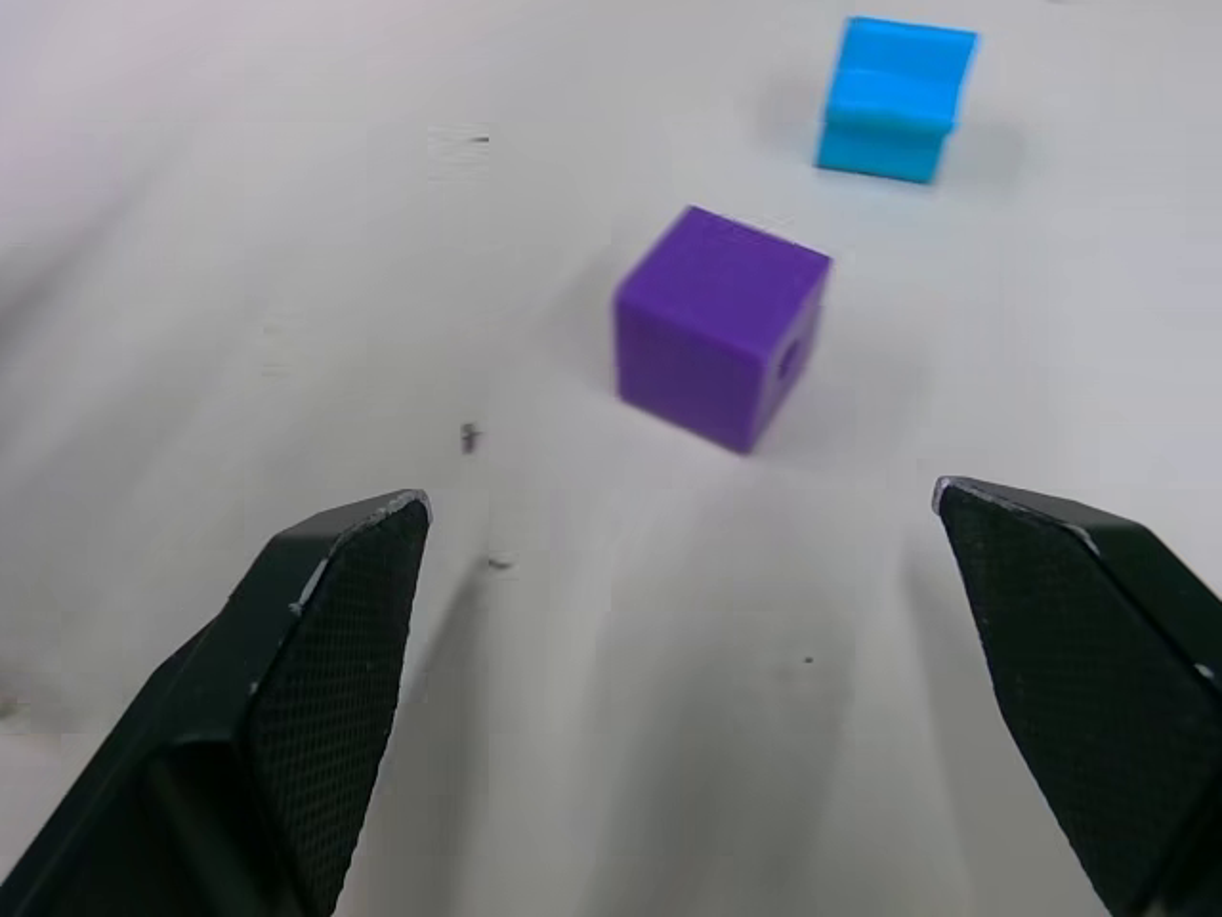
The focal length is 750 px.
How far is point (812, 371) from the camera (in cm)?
14.8
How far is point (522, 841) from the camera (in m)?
0.10
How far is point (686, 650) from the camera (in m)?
0.12
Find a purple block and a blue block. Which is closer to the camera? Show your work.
Purple block: at (718, 306), depth ≈ 12.2 cm
Blue block: at (892, 100), depth ≈ 16.4 cm
Comparison: 12.2 < 16.4
Closer to the camera: purple block
